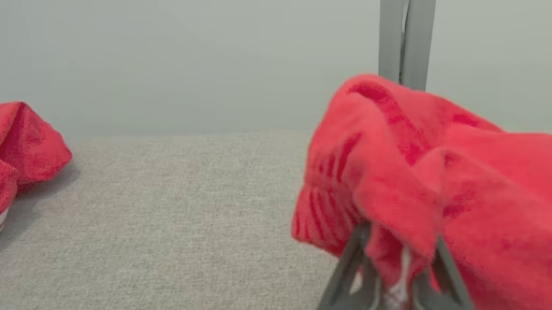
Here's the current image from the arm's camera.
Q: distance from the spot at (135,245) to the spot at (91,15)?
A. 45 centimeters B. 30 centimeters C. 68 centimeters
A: A.
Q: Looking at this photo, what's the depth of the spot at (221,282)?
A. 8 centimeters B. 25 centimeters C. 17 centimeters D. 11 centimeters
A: B.
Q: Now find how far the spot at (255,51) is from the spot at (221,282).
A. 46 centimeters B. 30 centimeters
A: A.
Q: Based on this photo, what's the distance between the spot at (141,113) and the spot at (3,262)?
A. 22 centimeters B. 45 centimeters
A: B.
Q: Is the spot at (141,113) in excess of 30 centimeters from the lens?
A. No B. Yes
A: B.
